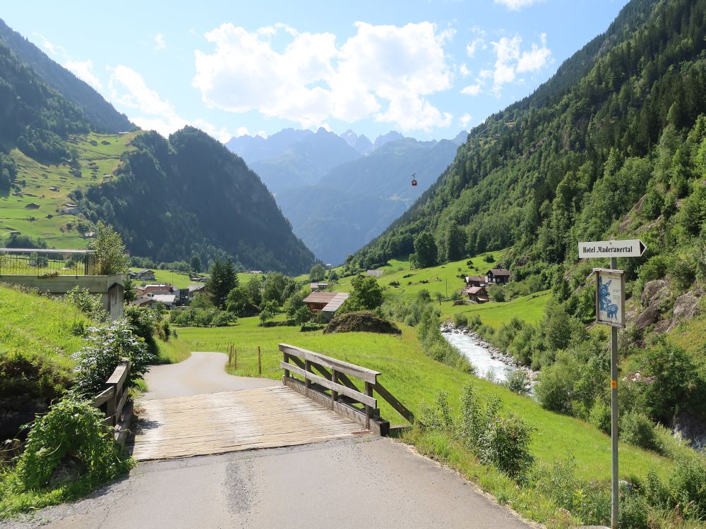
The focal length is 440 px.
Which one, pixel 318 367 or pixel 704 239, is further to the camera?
pixel 704 239

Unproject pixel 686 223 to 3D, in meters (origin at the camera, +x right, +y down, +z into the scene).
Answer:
(47.21, -5.85, 62.66)

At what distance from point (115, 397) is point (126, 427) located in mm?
914

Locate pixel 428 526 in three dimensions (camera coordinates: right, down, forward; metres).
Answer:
(1.14, 3.98, 6.72)

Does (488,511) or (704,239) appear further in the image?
(704,239)

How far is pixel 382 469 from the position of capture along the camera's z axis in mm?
8953

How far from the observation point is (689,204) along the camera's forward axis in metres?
62.4

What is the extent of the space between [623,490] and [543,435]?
42.7 ft

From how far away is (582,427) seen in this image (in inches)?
1361

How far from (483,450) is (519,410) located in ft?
85.6

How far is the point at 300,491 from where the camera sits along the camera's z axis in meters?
8.02

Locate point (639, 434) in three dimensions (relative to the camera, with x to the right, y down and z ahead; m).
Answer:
(21.21, 12.55, 32.72)

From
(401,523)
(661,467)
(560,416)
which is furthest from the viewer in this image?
(560,416)

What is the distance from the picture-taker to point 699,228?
61156 millimetres

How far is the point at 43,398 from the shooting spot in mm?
9633

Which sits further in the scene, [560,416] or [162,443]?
[560,416]

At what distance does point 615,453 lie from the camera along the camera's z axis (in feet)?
24.0

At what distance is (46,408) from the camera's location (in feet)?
31.5

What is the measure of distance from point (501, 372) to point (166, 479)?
5718cm

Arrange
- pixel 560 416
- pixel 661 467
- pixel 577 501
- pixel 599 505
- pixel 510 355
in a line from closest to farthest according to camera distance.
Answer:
pixel 577 501 < pixel 599 505 < pixel 661 467 < pixel 560 416 < pixel 510 355

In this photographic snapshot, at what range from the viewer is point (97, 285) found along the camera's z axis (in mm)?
25609

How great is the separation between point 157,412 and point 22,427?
16.3ft

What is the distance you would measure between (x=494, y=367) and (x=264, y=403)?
53.6m
